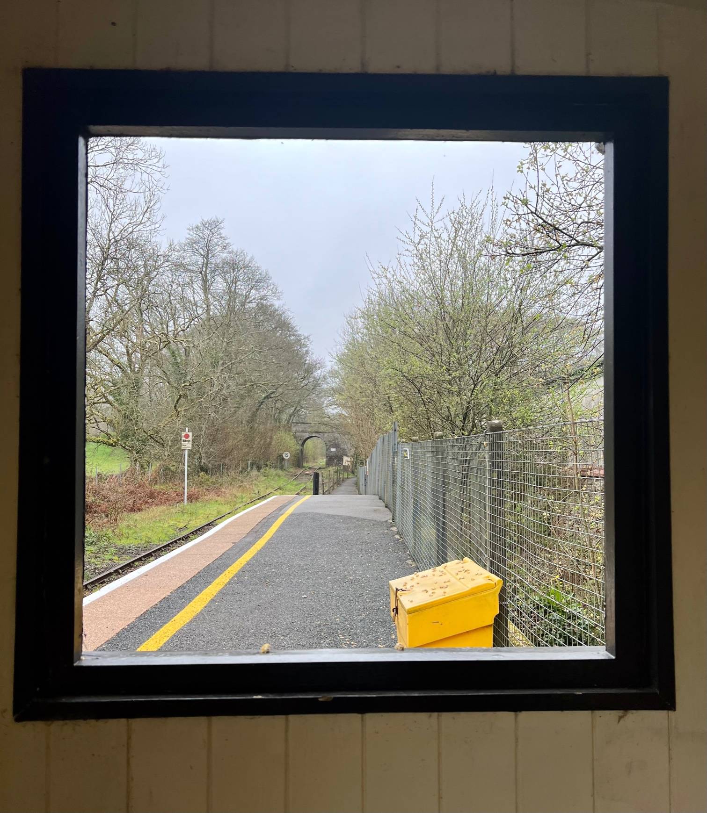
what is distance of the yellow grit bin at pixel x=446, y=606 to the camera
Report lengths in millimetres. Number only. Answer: 4832
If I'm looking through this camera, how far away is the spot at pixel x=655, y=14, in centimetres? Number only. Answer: 322.9
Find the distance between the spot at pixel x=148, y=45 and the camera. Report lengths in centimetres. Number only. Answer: 318.9
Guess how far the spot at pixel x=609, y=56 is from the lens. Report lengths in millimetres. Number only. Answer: 3219
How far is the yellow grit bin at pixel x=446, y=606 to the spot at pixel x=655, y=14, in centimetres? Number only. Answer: 440.9
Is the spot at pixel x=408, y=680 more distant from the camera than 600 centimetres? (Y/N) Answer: N
